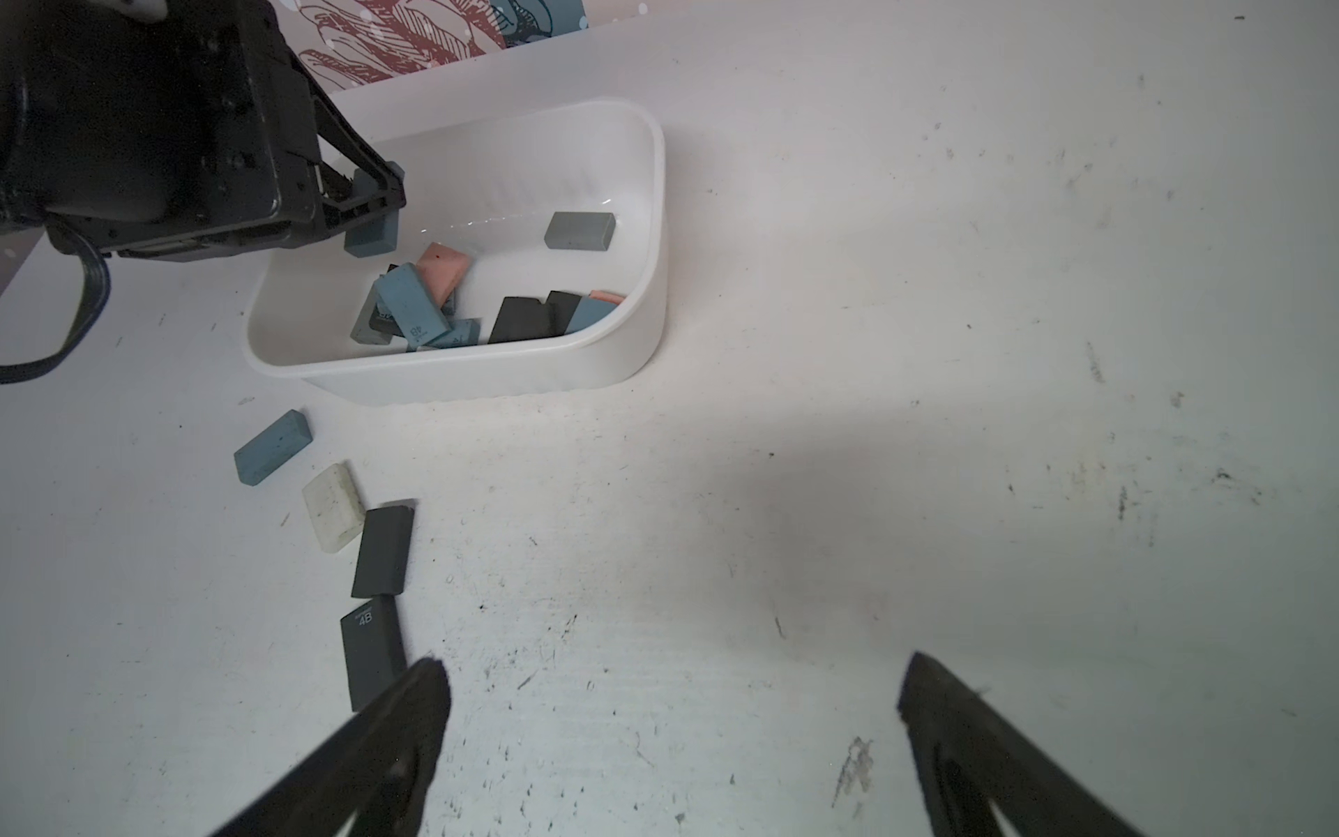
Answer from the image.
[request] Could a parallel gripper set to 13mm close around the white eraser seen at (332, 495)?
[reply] No.
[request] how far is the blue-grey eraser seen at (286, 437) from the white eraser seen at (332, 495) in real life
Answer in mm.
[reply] About 64mm.
